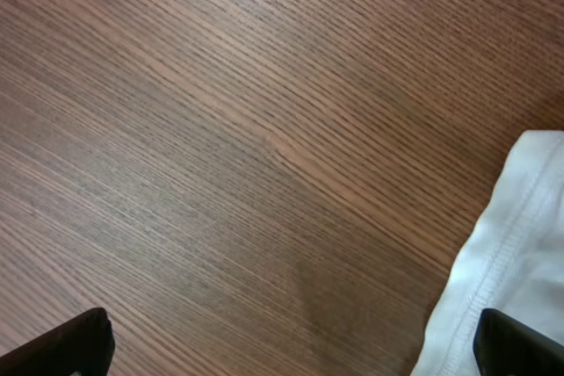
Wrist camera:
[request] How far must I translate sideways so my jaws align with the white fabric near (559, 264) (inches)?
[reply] Looks like 4.3 inches right.
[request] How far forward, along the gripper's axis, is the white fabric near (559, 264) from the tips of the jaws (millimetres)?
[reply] Approximately 56 millimetres.
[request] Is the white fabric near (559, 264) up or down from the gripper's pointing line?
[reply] It's down in the gripper's frame.
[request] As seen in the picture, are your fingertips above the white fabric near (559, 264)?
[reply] No.
